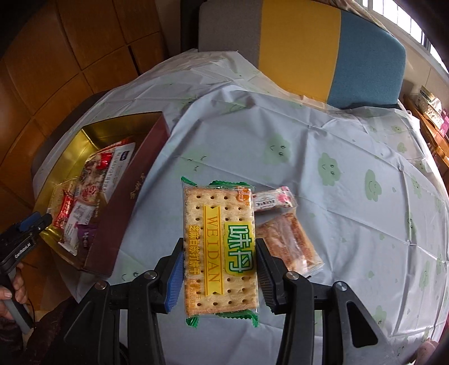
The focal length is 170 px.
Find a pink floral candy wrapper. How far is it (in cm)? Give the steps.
Location: (274, 198)
Edges: (273, 189), (275, 208)
Size in the image = √((275 - 273)² + (208 - 189)²) = 19 px
Real size ≈ 2.4 cm
Depth = focal length × real size / size in the image = 170 × 2.4 / 19 = 21.5 cm
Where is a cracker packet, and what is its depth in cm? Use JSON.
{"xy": [219, 247], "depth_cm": 10.1}
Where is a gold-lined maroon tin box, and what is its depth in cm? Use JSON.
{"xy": [121, 213], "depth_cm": 19.8}
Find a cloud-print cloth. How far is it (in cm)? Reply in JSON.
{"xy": [337, 146], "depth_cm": 25.8}
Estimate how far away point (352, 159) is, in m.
0.24
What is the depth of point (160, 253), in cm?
19.5
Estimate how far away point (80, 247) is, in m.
0.17
